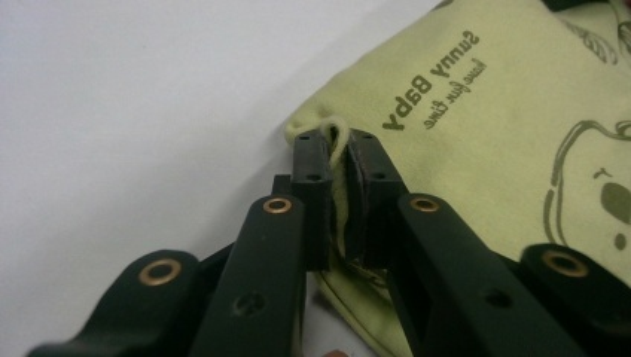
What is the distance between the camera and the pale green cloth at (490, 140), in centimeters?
The depth of the pale green cloth at (490, 140) is 13.6 cm.

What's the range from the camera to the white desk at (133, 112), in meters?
The distance from the camera to the white desk at (133, 112) is 0.113 m.

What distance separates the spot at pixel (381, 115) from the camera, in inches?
The z-distance from the camera to the spot at pixel (381, 115) is 4.6 in.

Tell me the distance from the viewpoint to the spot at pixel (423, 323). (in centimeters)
Looking through the camera, the spot at pixel (423, 323) is about 6.3 cm away.

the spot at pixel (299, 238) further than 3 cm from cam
yes

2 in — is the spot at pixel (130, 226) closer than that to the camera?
no

